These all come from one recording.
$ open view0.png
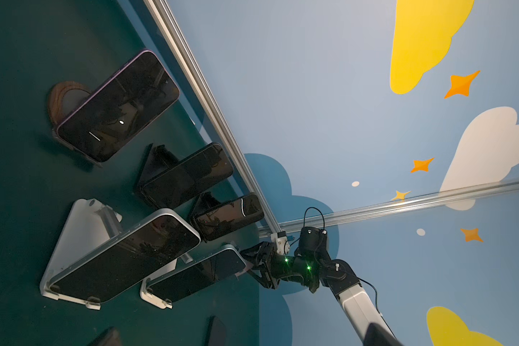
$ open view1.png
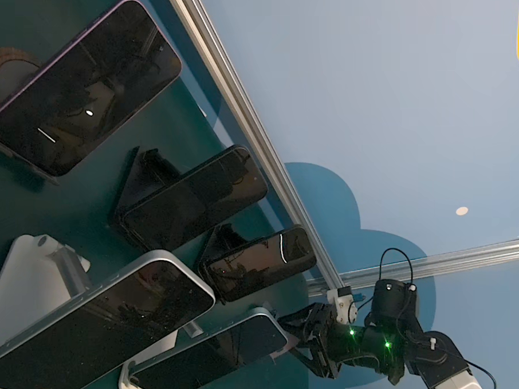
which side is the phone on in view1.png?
left
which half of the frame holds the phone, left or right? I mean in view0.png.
left
